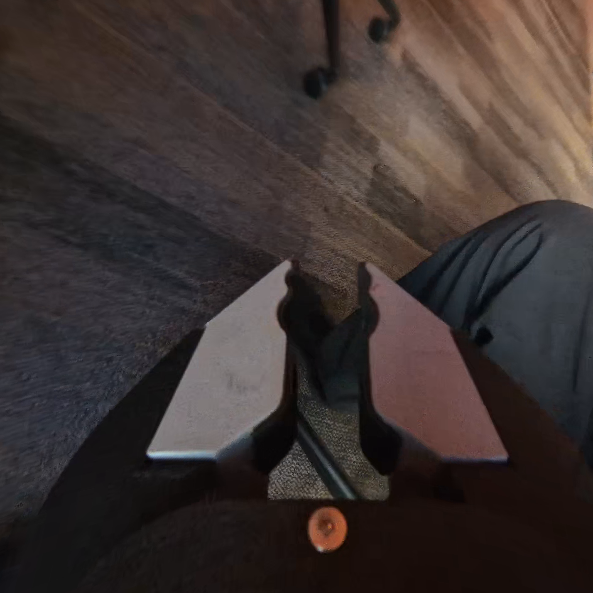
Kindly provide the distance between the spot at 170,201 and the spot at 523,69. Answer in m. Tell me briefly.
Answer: Somewhere around 2.046 meters.
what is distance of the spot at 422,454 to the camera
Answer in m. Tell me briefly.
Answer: Somewhere near 0.062 meters.
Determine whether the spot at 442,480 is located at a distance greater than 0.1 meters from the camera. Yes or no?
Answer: No
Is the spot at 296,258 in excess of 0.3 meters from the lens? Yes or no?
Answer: Yes
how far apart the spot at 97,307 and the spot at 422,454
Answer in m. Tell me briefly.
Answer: Best guess: 0.577 meters.
